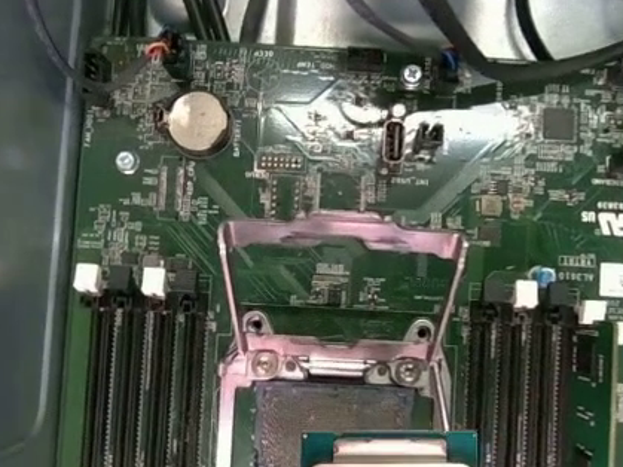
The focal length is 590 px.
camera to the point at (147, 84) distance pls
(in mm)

211 mm.

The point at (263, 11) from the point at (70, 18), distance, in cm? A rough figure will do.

7 cm.

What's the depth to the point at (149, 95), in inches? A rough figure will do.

8 in.

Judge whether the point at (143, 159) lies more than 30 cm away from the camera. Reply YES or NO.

NO.

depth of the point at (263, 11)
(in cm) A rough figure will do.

23 cm.

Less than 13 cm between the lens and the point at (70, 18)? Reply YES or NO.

NO.

